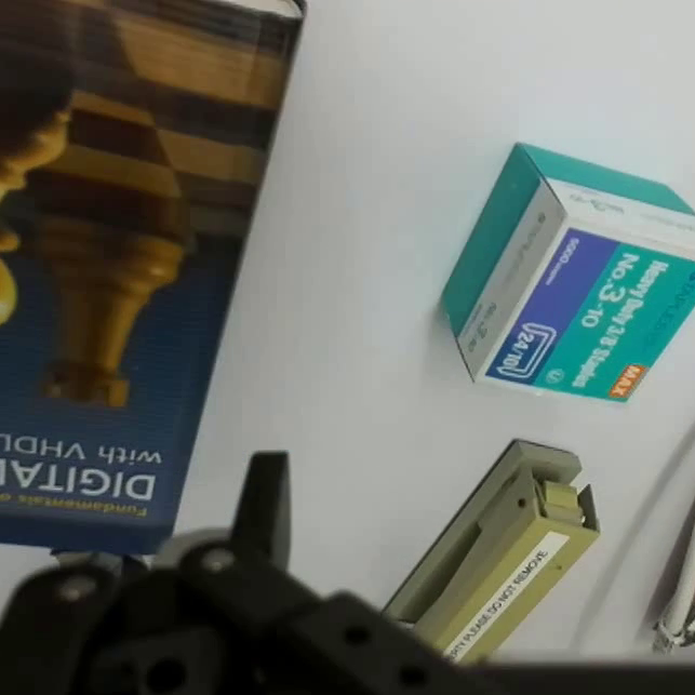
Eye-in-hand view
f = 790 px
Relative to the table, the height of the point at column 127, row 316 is 0.044 m.
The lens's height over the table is 0.276 m.
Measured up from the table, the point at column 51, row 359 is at 0.044 m.
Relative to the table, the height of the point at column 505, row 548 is 0.048 m.
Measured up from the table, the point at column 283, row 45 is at 0.039 m.
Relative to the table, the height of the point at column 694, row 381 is 0.000 m.
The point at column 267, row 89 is 0.040 m above the table.
